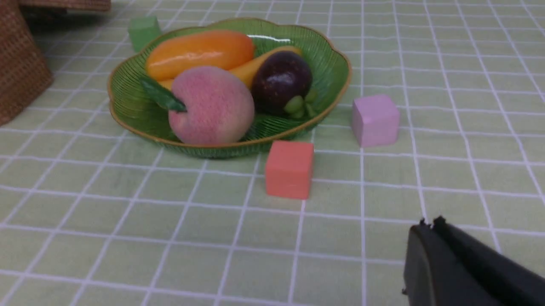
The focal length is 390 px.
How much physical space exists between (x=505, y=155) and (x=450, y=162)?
2.03 inches

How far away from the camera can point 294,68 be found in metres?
0.369

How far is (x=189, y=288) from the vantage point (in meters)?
0.264

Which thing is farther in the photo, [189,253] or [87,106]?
[87,106]

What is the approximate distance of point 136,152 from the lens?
0.375 metres

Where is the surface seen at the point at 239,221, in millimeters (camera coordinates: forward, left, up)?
(307, 33, -49)

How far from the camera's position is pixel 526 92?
422 millimetres

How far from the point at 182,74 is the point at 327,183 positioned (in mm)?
157

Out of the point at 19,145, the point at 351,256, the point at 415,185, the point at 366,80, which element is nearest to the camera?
the point at 351,256

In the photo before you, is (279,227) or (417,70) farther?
(417,70)

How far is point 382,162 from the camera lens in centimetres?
35.0

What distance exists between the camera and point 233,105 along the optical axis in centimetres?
33.4

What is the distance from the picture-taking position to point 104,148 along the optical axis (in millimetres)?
382

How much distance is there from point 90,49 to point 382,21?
1.377 ft

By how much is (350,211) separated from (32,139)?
0.330 m

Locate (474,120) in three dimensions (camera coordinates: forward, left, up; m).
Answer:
(0.390, -0.195, 0.040)

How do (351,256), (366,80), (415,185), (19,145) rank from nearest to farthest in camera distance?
(351,256) < (415,185) < (19,145) < (366,80)

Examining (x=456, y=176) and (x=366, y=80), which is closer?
(x=456, y=176)

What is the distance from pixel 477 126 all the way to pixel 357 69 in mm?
155

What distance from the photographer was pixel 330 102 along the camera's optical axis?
15.12 inches

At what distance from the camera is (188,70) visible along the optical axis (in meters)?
0.333

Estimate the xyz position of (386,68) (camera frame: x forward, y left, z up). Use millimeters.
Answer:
(471, -128, 111)

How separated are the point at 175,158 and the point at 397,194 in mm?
204
